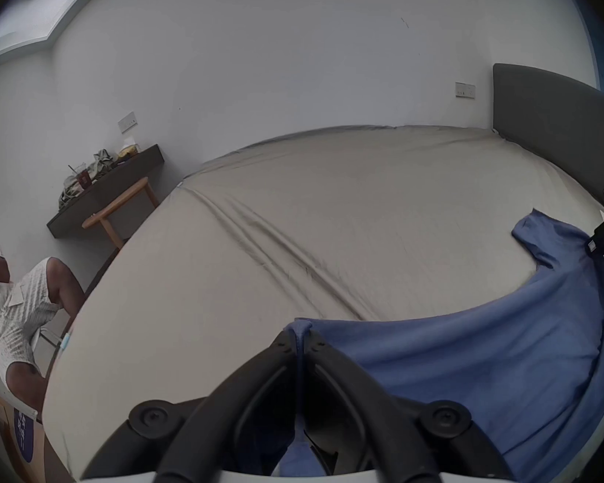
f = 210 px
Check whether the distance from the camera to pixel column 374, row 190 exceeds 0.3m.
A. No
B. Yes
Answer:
B. Yes
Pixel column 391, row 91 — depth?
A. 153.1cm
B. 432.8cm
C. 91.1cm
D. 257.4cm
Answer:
C. 91.1cm
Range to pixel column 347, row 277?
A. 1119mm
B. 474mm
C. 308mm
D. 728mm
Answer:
C. 308mm
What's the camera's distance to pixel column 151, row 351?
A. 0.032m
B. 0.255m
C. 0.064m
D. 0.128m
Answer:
B. 0.255m
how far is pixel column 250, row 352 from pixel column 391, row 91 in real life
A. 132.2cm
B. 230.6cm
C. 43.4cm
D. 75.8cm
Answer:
A. 132.2cm
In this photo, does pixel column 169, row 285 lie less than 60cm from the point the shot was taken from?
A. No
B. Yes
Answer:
B. Yes
